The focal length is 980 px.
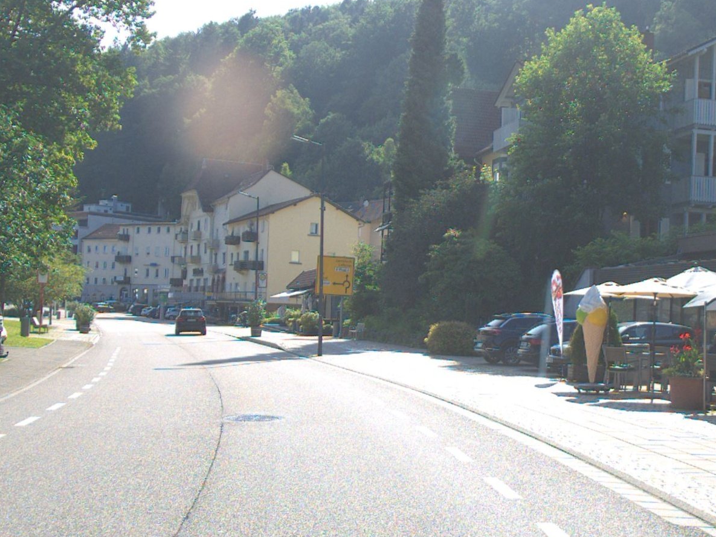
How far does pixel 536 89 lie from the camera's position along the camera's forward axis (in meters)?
41.6

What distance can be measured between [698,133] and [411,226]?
13263 millimetres

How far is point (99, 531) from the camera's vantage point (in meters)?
6.61

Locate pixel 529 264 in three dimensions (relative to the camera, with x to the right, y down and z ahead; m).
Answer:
(7.74, -0.15, 43.74)

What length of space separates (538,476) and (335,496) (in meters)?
2.06

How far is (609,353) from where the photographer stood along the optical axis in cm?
2052

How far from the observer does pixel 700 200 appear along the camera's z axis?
139 feet

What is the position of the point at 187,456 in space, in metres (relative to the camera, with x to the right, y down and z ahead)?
(-1.76, 1.85, 10.08)

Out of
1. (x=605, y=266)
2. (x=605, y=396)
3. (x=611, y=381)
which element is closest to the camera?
(x=605, y=396)

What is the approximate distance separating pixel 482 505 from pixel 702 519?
1.63 m

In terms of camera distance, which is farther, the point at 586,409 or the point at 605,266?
the point at 605,266

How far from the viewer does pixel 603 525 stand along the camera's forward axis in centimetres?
687

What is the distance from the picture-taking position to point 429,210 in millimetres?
44782

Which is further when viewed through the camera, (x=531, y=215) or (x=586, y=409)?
(x=531, y=215)

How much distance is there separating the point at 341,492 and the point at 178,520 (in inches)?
59.6

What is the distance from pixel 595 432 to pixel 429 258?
107 ft

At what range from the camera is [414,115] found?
53.7 metres

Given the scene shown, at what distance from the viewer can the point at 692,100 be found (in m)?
42.6

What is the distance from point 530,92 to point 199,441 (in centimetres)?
3365

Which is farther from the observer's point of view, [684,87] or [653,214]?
[684,87]

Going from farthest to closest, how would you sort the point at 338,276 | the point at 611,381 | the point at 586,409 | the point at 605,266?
1. the point at 338,276
2. the point at 605,266
3. the point at 611,381
4. the point at 586,409

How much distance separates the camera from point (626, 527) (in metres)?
6.76

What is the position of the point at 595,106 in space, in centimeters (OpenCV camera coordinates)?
(967, -628, 3968)
